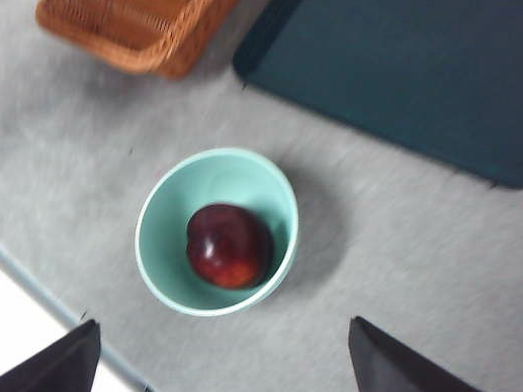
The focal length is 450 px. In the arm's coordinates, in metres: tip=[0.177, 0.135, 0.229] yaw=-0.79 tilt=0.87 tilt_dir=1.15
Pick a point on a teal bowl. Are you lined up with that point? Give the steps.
Teal bowl: at (224, 175)
Where the gripper would land if lowered straight down: (350, 390)
Offset right in the picture ≈ -0.070 m
Offset up in the picture ≈ 0.151 m
Picture right, in the arm's axes = (cos(yaw), sin(yaw)) = (cos(-0.79), sin(-0.79)) = (0.704, -0.710)
Picture up, in the arm's axes = (-sin(yaw), cos(yaw)) = (0.710, 0.704)
Move = offset right × picture right + offset up × picture up = -0.070 × (0.704, -0.710) + 0.151 × (0.710, 0.704) = (0.058, 0.156) m
Goal = tip + move = (0.177, 0.135) + (0.058, 0.156) = (0.235, 0.291) m
Distance to move = √(0.058² + 0.156²) = 0.166 m
Lined up (within 0.02 m)? 0.166 ≥ 0.02, so no
